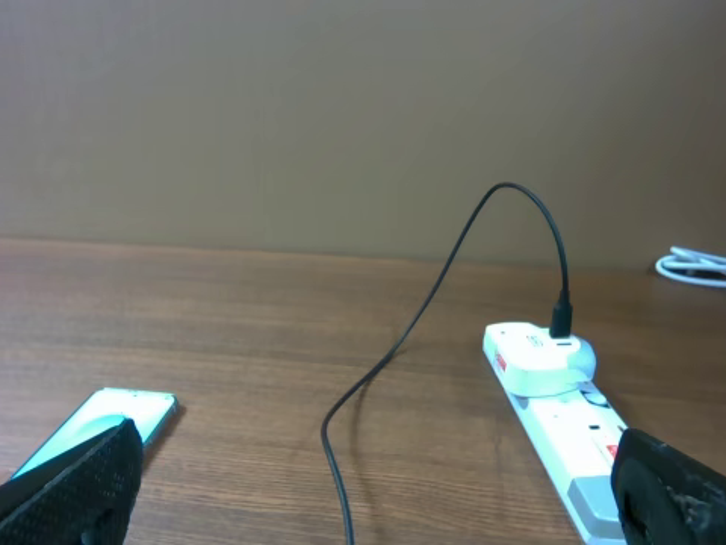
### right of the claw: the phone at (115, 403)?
No

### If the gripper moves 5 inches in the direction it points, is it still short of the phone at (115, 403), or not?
Yes

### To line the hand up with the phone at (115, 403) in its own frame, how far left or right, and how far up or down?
7.8 inches left, then 6.7 inches down

